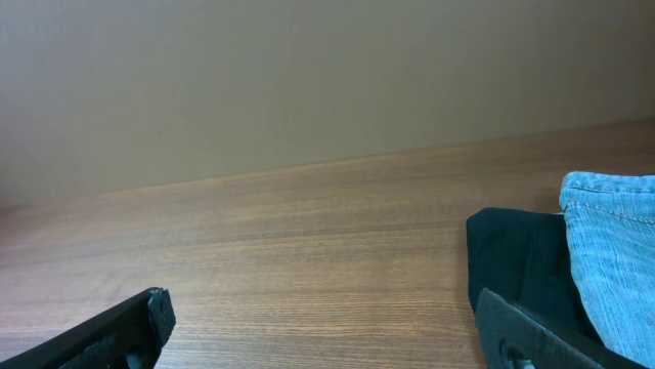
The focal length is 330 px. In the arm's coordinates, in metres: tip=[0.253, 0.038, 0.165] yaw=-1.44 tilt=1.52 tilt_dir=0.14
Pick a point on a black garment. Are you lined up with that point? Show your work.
Black garment: at (519, 261)
Spot straight below the gripper: below the image
Gap right in the image: about 0.142 m
Gap up in the image: about 0.157 m
Image right, in the arm's axes = (cos(yaw), sin(yaw)) = (cos(-1.44), sin(-1.44)) = (0.130, -0.991)
Image up, in the arm's axes = (-sin(yaw), cos(yaw)) = (0.991, 0.130)
Move = gap right * image right + gap up * image up = 0.142 * (0.130, -0.991) + 0.157 * (0.991, 0.130) = (0.174, -0.120) m
New position = tip + move = (0.253, 0.038) + (0.174, -0.120) = (0.427, -0.082) m
Distance to move = sqrt(0.174^2 + (-0.120)^2) = 0.211 m
Lined up (within 0.02 m)? 0.211 >= 0.02, so no
